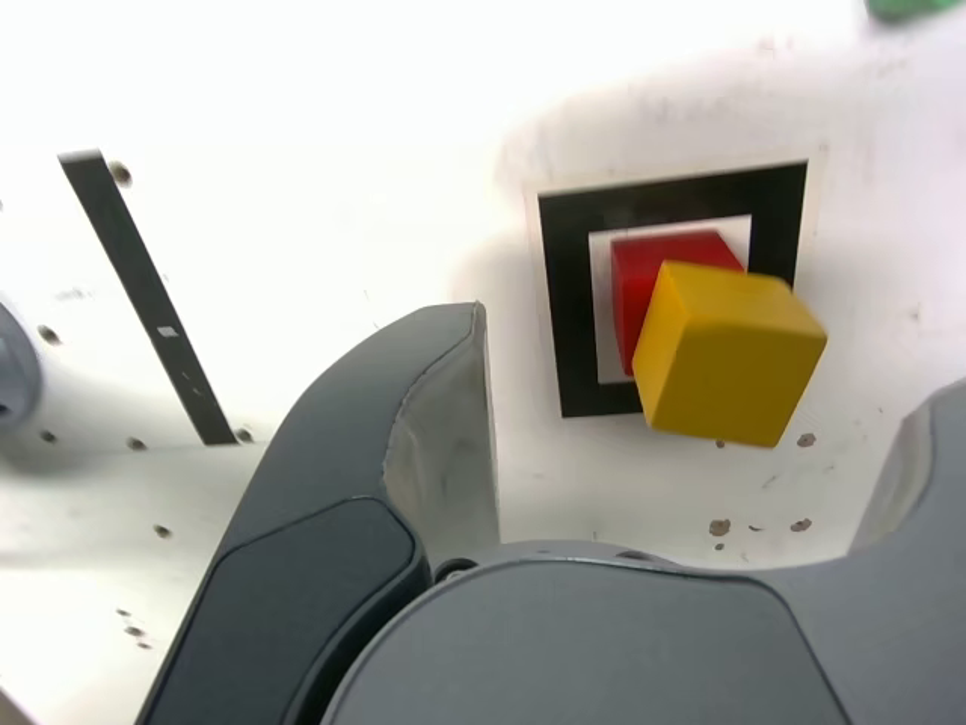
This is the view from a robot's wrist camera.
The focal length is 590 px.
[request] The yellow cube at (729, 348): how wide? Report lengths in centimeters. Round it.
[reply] 5 cm
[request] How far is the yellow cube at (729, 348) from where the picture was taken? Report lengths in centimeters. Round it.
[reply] 16 cm
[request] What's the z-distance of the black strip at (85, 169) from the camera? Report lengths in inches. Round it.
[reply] 9 in
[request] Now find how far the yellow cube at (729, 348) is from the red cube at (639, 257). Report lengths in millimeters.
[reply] 65 mm
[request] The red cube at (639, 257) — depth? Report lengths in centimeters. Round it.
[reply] 22 cm
